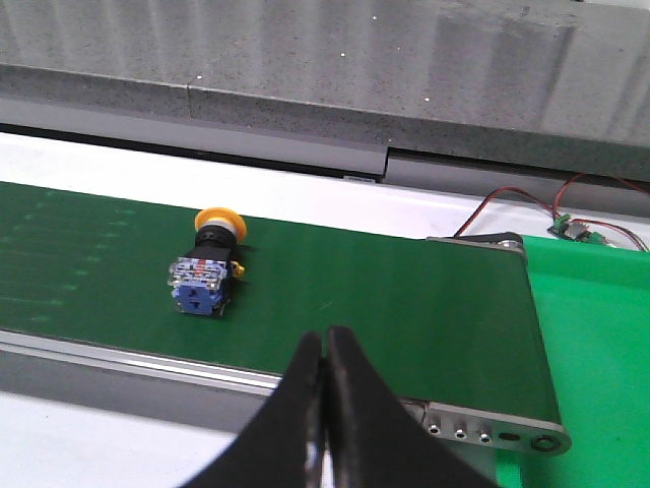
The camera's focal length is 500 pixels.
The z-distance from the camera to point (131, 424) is 342 millimeters.
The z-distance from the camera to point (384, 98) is 557 millimeters.
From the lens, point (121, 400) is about 341 millimeters away.
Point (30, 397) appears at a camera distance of 352 millimeters.
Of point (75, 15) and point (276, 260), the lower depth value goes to point (276, 260).
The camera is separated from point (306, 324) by 330 millimeters.
